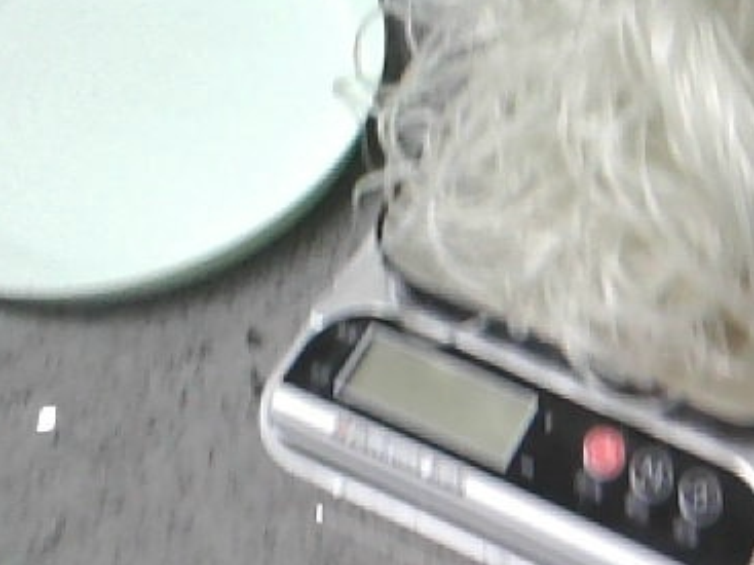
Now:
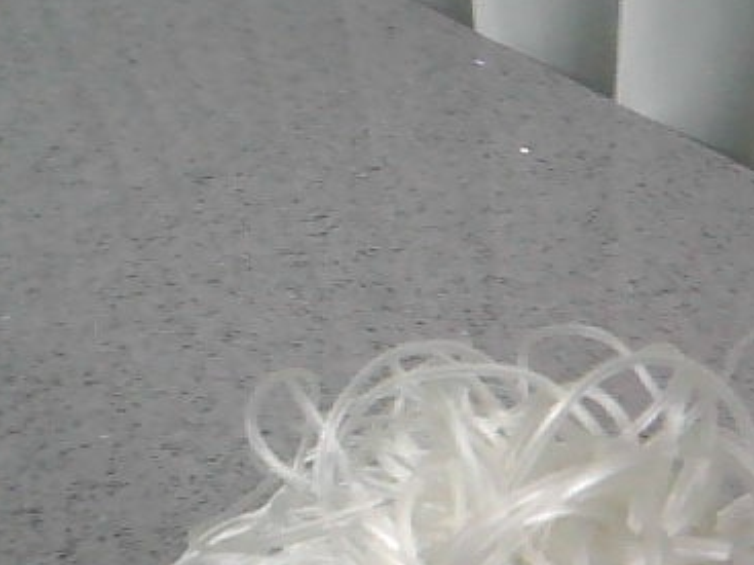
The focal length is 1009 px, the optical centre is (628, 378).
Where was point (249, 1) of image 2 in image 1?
out of view
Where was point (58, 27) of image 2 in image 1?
out of view
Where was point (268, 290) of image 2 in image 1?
out of view
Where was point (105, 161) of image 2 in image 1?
out of view
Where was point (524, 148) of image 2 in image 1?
out of view
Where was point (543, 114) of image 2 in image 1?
out of view
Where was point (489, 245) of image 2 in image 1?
out of view
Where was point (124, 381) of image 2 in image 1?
out of view
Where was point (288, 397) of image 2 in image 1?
out of view
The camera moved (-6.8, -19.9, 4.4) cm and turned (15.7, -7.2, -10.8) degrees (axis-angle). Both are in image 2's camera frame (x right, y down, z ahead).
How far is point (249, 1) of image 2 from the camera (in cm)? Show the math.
Match in image 1: out of view, so can't triangulate
Depth by eye ≈ 75.0 cm
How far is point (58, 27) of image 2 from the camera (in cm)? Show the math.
Match in image 1: out of view, so can't triangulate
Depth by eye ≈ 71.1 cm
